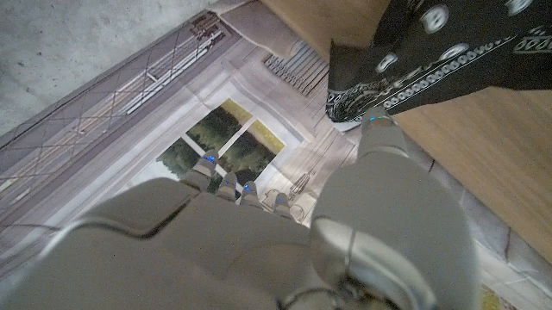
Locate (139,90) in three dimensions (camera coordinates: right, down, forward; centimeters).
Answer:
(-28.6, -13.4, 39.2)

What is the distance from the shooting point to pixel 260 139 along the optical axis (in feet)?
1.328

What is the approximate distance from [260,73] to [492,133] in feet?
1.493

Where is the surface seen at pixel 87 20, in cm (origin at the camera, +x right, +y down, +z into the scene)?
(-39.9, -27.3, 39.9)

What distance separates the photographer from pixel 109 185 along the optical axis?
0.347m

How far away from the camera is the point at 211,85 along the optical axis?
0.434 m

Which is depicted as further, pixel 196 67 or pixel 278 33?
pixel 278 33

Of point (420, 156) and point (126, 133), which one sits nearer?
point (126, 133)

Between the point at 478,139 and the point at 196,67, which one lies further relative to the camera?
the point at 196,67

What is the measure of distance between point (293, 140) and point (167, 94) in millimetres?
283

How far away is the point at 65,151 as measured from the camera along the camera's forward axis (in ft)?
1.134

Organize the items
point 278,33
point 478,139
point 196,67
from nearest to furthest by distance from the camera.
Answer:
point 478,139, point 196,67, point 278,33

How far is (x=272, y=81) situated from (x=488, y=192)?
502 millimetres

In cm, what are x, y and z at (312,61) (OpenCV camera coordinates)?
(8.5, -23.7, 49.0)

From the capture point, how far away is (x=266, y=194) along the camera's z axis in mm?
362

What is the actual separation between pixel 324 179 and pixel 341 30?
0.937ft

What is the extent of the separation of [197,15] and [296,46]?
0.248 metres

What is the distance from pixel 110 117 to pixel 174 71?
14.9cm

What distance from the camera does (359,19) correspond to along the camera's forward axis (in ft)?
1.180

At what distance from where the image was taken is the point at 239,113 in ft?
1.378

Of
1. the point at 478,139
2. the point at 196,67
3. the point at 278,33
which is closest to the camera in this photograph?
the point at 478,139

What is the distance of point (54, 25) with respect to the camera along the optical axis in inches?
14.60

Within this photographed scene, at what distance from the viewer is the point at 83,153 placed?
35.1cm
